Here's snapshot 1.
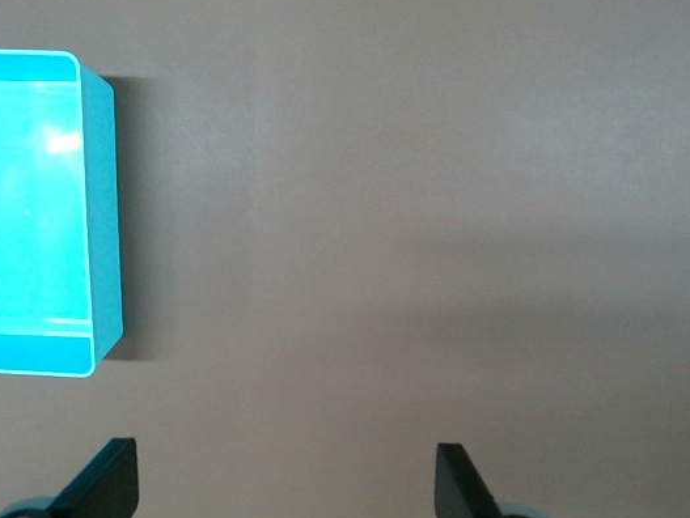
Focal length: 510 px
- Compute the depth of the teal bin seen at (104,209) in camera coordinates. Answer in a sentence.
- The depth is 54.9 centimetres.
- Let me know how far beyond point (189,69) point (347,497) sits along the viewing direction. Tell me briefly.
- About 8.9 centimetres.
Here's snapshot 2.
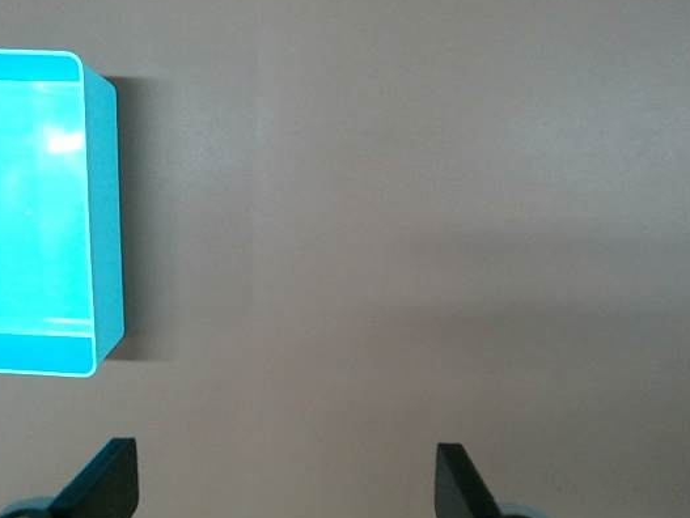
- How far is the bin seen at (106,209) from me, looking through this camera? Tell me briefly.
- Roughly 55.2 centimetres from the viewpoint.
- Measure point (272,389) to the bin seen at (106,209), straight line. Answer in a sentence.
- I get 29.1 centimetres.
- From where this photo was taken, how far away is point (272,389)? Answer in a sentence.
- It's roughly 63.2 centimetres from the lens.
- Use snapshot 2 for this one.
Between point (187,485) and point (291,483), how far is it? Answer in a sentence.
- They're about 13.8 centimetres apart.
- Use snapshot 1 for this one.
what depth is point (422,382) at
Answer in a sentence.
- It's about 63.8 centimetres away.
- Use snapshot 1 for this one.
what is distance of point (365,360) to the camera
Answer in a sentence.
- I'd estimate 63.0 centimetres.
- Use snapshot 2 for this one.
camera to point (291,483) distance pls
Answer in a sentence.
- It's about 65.3 centimetres away.
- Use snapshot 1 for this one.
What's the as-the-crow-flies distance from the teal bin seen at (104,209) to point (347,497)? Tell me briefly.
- approx 47.2 centimetres
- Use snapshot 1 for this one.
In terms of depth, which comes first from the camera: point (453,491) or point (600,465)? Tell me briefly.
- point (453,491)
